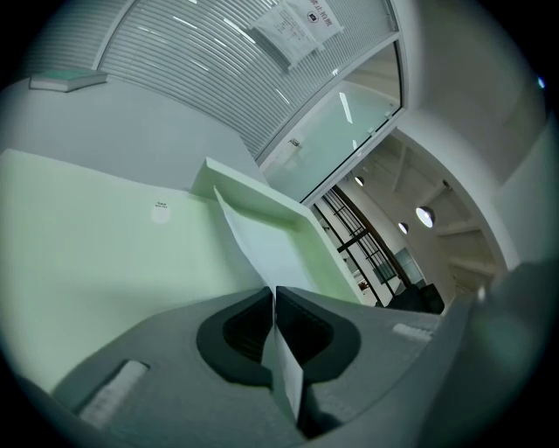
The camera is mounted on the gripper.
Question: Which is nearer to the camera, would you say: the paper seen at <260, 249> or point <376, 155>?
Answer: the paper seen at <260, 249>

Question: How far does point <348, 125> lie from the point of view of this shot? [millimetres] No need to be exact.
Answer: 1257 millimetres

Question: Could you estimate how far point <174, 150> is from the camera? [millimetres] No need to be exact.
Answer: 192 millimetres

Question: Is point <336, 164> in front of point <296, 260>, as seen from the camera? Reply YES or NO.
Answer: NO

